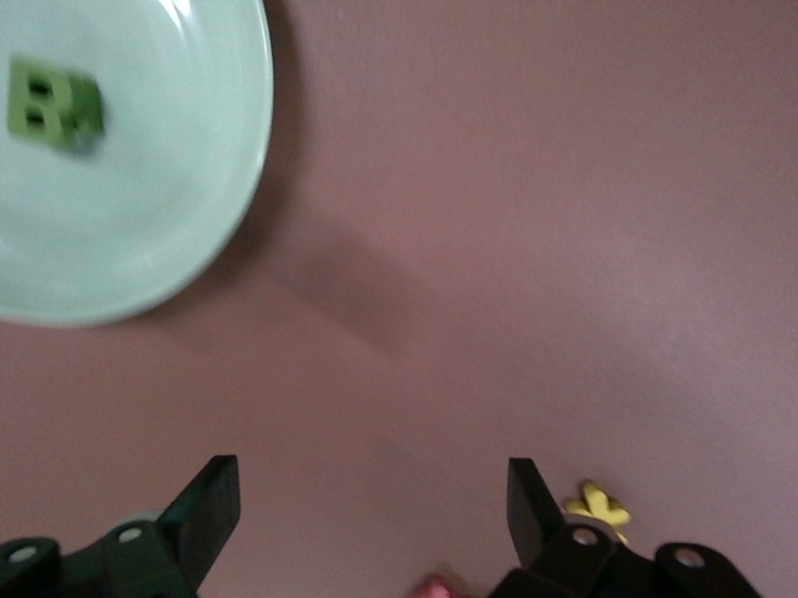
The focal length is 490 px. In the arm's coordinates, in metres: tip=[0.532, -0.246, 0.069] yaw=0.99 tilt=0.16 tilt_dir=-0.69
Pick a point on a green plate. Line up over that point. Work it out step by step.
Green plate: at (112, 224)
Spot straight below the gripper: (384, 392)
Offset right in the picture ≈ -0.119 m
Offset up in the picture ≈ 0.085 m
Picture right, in the arm's axes = (cos(yaw), sin(yaw)) = (cos(0.99), sin(0.99)) = (0.549, 0.836)
Picture up, in the arm's axes = (-sin(yaw), cos(yaw)) = (-0.836, 0.549)
Move = offset right * picture right + offset up * picture up = -0.119 * (0.549, 0.836) + 0.085 * (-0.836, 0.549) = (-0.136, -0.053) m
New position = tip + move = (0.532, -0.246) + (-0.136, -0.053) = (0.396, -0.299) m
Distance to move = sqrt((-0.136)^2 + (-0.053)^2) = 0.146 m
Lined up already (within 0.02 m)? 0.146 >= 0.02, so no
